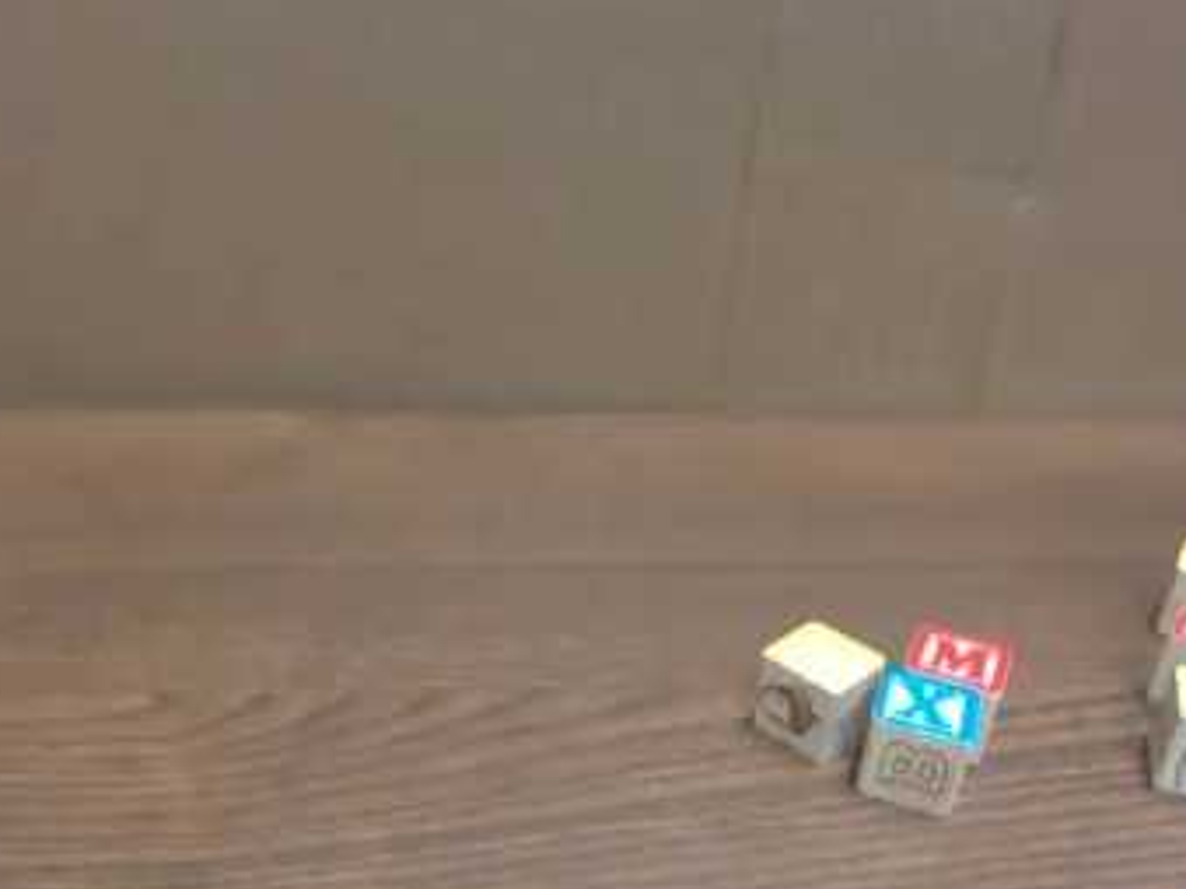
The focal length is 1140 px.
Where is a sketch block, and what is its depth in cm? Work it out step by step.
Position in the image: (820, 666)
Edges: (789, 743), (842, 636)
Apparent size = √((842 − 789)² + (743 − 636)²) = 119 px
Actual size ≈ 3.9 cm
Depth = focal length × actual size / apparent size = 1140 × 3.9 / 119 = 37.4 cm
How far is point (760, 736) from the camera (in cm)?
38.6
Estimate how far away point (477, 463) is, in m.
0.56
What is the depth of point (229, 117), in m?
0.55
